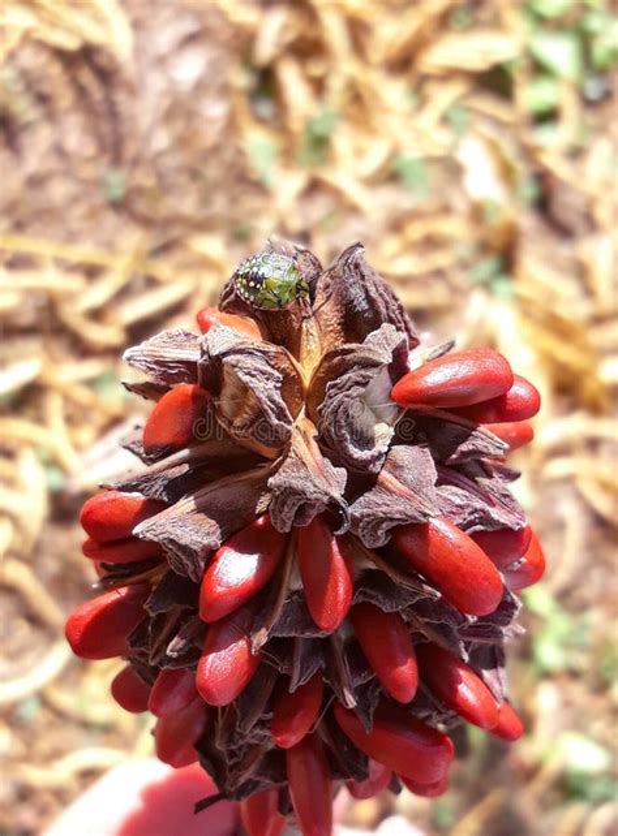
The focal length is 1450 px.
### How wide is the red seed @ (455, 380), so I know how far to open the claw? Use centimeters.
roughly 0.5cm

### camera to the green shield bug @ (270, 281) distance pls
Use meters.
roughly 0.155m

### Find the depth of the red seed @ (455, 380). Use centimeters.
roughly 15.2cm

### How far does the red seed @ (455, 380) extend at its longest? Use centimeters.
roughly 1.3cm

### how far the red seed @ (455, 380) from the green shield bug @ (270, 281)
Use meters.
roughly 0.023m

